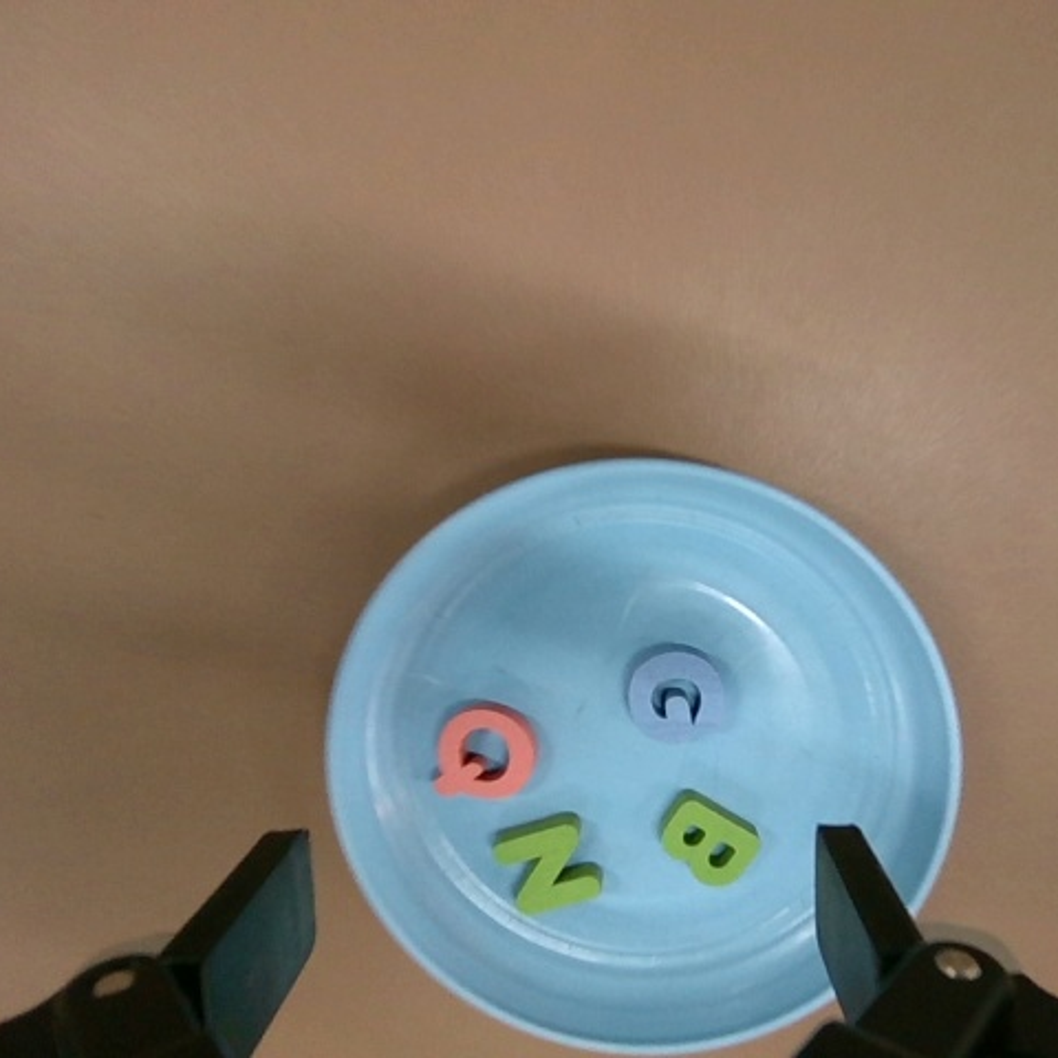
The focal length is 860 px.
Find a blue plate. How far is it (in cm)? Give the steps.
Position in the image: (594, 567)
Edges: (430, 969), (850, 538)
Size in pixels = sqrt((850 - 430)^2 + (969 - 538)^2) = 602 px
Real size: about 19.6 cm
Depth = focal length * real size / size in pixels = 860 * 19.6 / 602 = 28.0 cm
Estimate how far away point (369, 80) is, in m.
0.261
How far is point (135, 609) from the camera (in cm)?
29.1
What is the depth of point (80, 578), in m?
0.291
